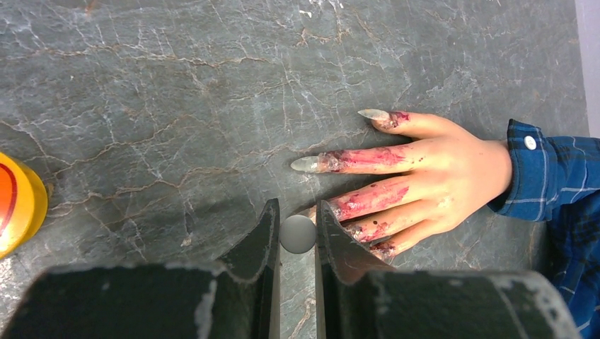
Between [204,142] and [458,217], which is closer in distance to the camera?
[204,142]

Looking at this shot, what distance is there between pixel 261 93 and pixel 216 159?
46mm

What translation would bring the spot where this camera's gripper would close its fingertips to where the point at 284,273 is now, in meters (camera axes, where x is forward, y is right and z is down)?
(0.019, -0.010, 0.038)

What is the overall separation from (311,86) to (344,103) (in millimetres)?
28

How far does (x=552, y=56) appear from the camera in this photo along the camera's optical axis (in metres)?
0.465

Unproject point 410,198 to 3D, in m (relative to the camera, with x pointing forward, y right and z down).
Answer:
(0.192, 0.066, 0.018)

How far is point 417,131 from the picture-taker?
0.215 metres

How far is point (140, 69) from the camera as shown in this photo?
13.4 centimetres

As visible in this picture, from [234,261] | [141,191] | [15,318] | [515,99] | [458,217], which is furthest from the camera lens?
[515,99]

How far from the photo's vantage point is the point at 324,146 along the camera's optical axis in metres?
0.191

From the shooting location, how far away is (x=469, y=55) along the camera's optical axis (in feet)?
1.019

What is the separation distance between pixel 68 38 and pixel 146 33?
0.030 m

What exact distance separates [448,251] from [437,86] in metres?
0.145

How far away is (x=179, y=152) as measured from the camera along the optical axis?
14.1cm

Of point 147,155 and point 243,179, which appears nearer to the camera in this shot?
point 147,155

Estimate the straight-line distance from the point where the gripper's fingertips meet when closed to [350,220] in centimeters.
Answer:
5.4

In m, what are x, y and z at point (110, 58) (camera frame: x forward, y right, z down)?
(0.128, -0.082, -0.047)

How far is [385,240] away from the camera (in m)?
0.199

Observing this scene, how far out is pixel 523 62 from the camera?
1.299 feet

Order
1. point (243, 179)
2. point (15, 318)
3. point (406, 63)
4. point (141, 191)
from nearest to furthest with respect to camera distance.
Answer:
point (15, 318) < point (141, 191) < point (243, 179) < point (406, 63)

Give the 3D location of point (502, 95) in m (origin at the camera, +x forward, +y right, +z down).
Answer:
(0.350, 0.227, -0.086)

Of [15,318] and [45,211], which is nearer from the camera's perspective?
[15,318]

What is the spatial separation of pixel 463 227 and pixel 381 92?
0.151 meters

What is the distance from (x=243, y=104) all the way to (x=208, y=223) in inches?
2.50

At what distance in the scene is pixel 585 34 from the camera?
0.589 m

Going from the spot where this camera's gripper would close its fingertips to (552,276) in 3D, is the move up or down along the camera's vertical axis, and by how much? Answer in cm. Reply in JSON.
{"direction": "down", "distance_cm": 10.8}

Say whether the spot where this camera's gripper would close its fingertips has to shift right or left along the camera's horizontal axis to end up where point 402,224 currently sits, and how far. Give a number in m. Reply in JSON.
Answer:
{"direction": "right", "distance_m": 0.063}
